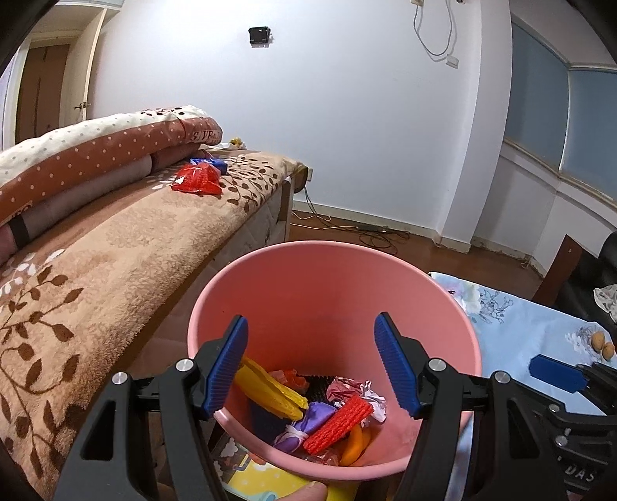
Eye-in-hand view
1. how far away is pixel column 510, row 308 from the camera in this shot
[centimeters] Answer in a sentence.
It's about 23.9 cm away.
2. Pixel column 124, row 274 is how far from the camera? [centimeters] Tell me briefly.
About 19.6 cm from the camera.
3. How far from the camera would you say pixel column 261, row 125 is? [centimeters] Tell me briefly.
About 148.8 cm.
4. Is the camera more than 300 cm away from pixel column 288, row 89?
No
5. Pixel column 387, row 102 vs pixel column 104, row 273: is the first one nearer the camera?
No
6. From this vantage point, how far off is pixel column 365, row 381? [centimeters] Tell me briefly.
27.6 cm or so.
